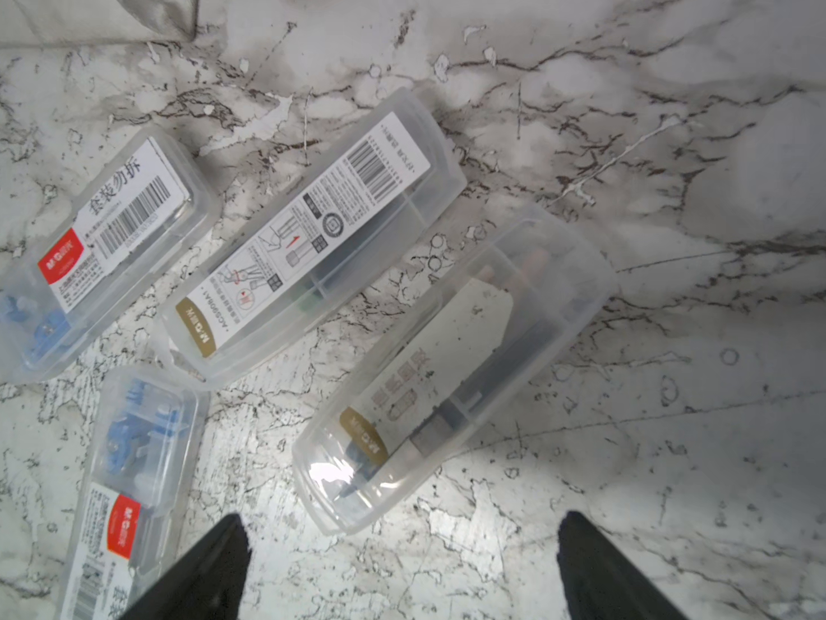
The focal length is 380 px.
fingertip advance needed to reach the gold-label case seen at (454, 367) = 2 inches
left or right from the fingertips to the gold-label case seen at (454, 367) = Right
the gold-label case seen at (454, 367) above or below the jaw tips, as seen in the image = Above
